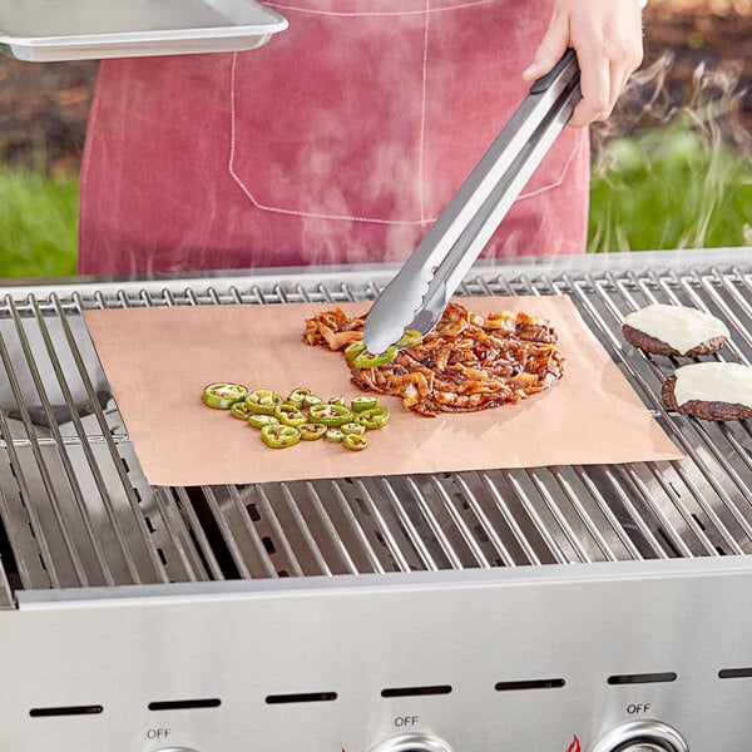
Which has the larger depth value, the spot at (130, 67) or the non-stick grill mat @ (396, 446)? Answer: the spot at (130, 67)
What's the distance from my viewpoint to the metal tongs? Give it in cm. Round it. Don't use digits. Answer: one hundred fifty-two centimetres
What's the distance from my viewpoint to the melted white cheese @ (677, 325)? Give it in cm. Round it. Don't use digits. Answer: one hundred sixty-four centimetres
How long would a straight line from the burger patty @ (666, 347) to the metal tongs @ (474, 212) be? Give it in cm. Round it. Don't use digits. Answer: twenty-one centimetres
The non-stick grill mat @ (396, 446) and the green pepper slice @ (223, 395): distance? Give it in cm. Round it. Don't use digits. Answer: fourteen centimetres
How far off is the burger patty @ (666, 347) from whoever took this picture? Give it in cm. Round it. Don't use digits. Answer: one hundred sixty-three centimetres
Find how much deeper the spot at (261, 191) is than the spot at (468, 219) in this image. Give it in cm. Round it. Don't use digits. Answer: thirty-two centimetres
